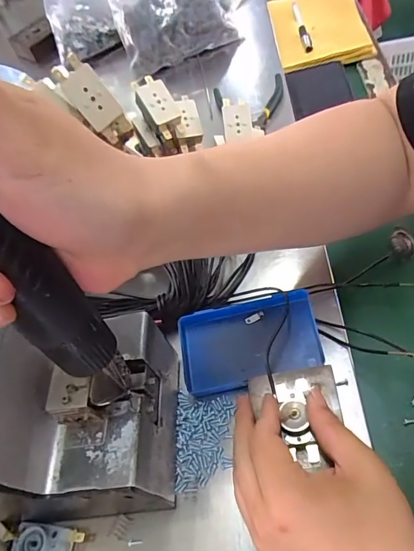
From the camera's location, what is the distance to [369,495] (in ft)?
0.641

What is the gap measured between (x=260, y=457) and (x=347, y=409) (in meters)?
0.099

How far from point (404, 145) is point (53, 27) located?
685mm

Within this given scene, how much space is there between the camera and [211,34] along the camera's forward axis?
0.663m

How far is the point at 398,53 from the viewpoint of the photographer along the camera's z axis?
5.106 ft

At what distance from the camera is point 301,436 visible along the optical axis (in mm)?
245

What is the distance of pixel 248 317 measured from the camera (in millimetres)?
348

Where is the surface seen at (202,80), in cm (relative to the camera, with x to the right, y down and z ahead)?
(0.1, -28.3, 68.3)

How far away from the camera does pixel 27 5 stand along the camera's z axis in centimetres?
102.4

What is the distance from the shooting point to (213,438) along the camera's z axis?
0.296 metres

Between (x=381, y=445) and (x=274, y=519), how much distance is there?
0.134m

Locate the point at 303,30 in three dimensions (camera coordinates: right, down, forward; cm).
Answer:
(15.1, -34.9, 65.9)

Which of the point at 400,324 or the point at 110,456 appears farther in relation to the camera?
the point at 400,324

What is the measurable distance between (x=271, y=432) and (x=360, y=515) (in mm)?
67

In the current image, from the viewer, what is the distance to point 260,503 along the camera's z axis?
20.0 centimetres

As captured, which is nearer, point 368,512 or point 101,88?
point 368,512

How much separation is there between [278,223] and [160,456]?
175 mm

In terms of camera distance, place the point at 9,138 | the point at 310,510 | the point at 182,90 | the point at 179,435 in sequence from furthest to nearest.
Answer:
1. the point at 182,90
2. the point at 179,435
3. the point at 310,510
4. the point at 9,138

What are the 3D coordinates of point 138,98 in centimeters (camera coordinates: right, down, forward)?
(-5.6, -14.8, 40.0)

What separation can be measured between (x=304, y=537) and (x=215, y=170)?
197mm

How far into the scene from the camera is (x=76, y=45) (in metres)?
0.727

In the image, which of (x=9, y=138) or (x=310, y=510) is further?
(x=310, y=510)

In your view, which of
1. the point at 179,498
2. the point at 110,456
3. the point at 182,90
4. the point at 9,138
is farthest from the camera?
the point at 182,90
